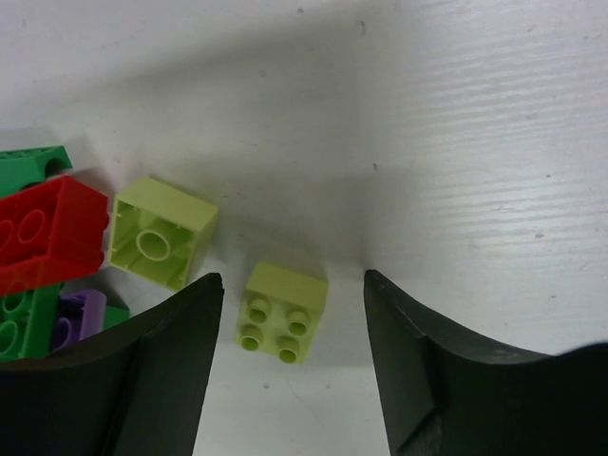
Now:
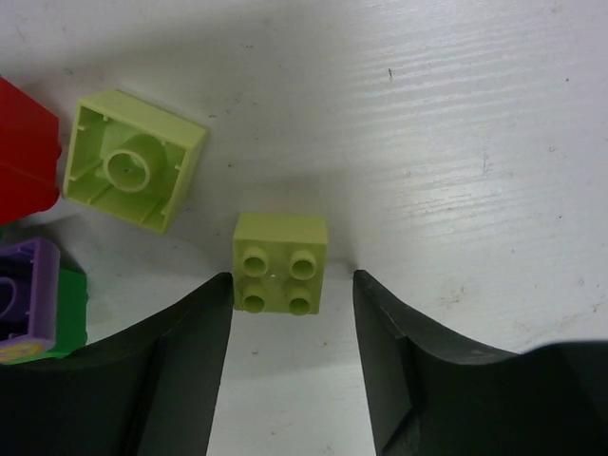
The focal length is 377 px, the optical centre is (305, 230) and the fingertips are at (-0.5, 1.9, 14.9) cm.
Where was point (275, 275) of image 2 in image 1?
[272, 326]
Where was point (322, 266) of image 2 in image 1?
[314, 328]
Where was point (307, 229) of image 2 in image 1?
[305, 293]
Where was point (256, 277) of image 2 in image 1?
[256, 325]
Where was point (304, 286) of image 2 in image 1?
[295, 341]
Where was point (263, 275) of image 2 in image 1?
[263, 324]
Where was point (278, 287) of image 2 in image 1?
[273, 336]
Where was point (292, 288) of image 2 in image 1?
[284, 340]
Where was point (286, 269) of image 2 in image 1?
[282, 324]
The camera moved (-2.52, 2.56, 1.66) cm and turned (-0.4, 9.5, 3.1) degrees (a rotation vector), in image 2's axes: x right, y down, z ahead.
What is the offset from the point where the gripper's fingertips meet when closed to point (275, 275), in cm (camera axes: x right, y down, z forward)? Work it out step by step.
Match in image 1: (272, 326)
Lens distortion: small
Corrected for the turn = (272, 326) rotated by (0.4, -9.5, -3.1) degrees = (213, 329)
Disparity in x = 213 − 275 = -62 px
Pixels from centre = 213 − 305 = -92 px
Depth = (focal length × move right − pixels from centre × move ahead) ÷ disparity = (377 × (-2.52) − (-92) × 1.66) ÷ (-62) = (-950.04 − (-152.72)) ÷ (-62) = -797.32 ÷ (-62) = 12.9 cm
Right of the camera = (x − centre x) × depth ÷ focal length = (275 − 305) × 12.9 ÷ 377 = -1.0 cm
Down from the camera = (y − centre y) × depth ÷ focal length = (275 − 230) × 12.9 ÷ 377 = 1.5 cm
Offset = (right, down, depth) − fingertips = (-1.0, 1.5, 12.9) − (-0.5, 1.9, 14.9) = (-0.5, -0.4, -2.0) cm
Would the fingertips close on that exact spot? maybe
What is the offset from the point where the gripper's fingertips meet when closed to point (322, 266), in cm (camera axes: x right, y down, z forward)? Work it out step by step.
Match in image 1: (314, 328)
Lens distortion: small
Corrected for the turn = (314, 328) rotated by (0.4, -9.5, -3.1) degrees = (256, 327)
Disparity in x = 256 − 322 = -66 px
Pixels from centre = 256 − 305 = -49 px
Depth = (focal length × move right − pixels from centre × move ahead) ÷ disparity = (377 × (-2.52) − (-49) × 1.66) ÷ (-66) = (-950.04 − (-81.34)) ÷ (-66) = -868.7 ÷ (-66) = 13.2 cm
Right of the camera = (x − centre x) × depth ÷ focal length = (322 − 305) × 13.2 ÷ 377 = 0.6 cm
Down from the camera = (y − centre y) × depth ÷ focal length = (266 − 230) × 13.2 ÷ 377 = 1.3 cm
Offset = (right, down, depth) − fingertips = (0.6, 1.3, 13.2) − (-0.5, 1.9, 14.9) = (1.1, -0.6, -1.7) cm
Would the fingertips close on that exact spot? maybe
